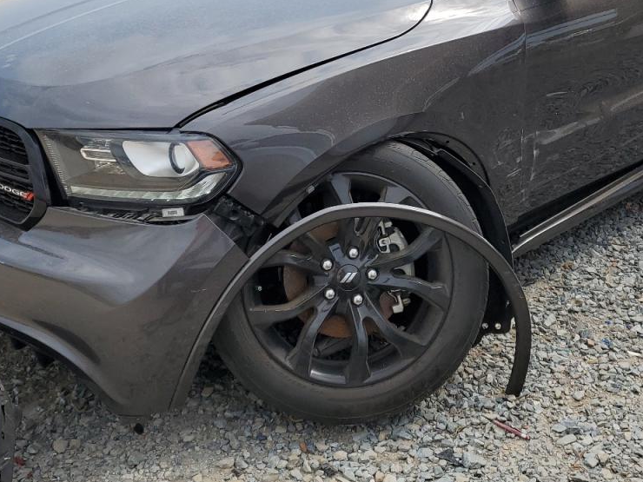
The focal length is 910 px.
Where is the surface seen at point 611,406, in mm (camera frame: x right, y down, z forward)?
(910, 517, 2873)

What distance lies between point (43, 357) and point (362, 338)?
91 centimetres

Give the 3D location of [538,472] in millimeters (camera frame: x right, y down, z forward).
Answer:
(611, 651, 2597)

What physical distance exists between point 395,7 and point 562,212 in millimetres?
1143

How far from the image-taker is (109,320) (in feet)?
7.64

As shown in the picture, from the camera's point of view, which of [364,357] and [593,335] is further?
[593,335]

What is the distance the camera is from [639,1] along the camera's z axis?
3.35 meters

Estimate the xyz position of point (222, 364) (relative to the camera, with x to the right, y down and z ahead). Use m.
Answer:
(-0.33, 0.41, 3.10)

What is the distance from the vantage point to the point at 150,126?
2.30 m

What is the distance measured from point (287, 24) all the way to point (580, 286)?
1699 millimetres

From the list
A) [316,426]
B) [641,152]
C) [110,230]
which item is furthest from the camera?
[641,152]

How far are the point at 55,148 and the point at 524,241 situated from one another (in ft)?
5.51

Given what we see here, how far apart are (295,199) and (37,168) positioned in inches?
26.3

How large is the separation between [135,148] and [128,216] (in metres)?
0.18

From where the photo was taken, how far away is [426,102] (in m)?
2.65

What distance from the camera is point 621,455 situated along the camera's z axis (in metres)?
2.65

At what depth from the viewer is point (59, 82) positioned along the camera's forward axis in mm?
2423

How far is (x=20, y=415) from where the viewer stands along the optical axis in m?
2.85

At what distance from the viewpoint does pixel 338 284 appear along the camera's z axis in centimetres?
258

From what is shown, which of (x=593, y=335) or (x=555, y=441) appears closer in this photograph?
(x=555, y=441)

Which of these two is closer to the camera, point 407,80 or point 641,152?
point 407,80

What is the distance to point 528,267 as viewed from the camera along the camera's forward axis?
376cm

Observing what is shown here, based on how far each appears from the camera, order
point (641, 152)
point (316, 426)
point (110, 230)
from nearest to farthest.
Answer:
point (110, 230) < point (316, 426) < point (641, 152)
